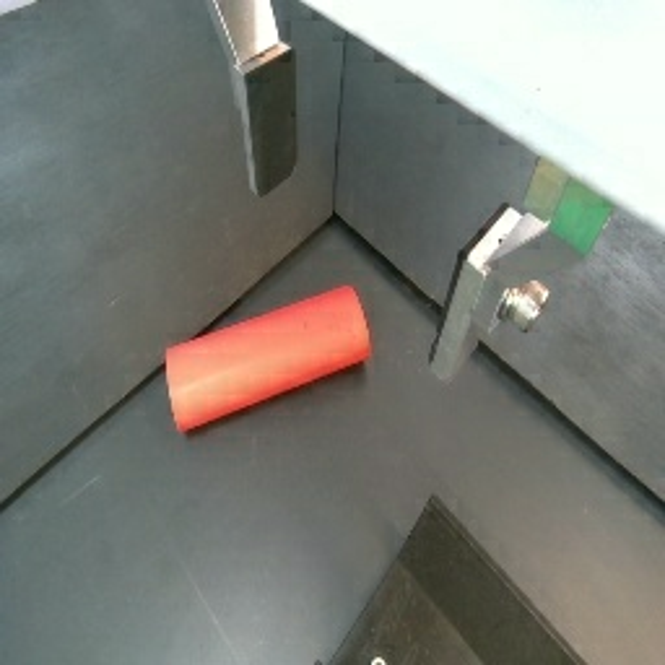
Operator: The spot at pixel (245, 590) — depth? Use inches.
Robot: I'd say 10.2 in.
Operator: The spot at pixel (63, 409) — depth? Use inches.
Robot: I'd say 11.6 in.
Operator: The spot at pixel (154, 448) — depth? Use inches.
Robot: I'd say 12.0 in.
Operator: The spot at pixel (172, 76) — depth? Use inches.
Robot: I'd say 12.7 in.
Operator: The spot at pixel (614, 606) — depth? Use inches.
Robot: I'd say 10.0 in.
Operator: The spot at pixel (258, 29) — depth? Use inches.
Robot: I'd say 5.8 in.
